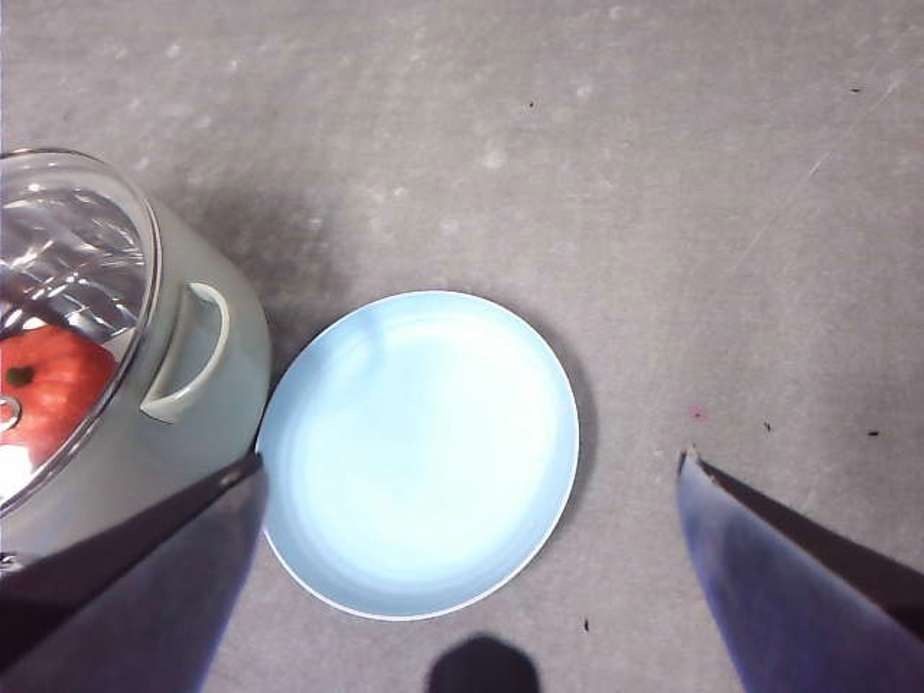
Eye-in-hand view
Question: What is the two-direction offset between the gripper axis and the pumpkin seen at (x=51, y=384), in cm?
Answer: Left 23.2cm; down 7.8cm.

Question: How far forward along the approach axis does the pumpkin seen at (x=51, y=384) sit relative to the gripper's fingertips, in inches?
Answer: Approx. 8.4in.

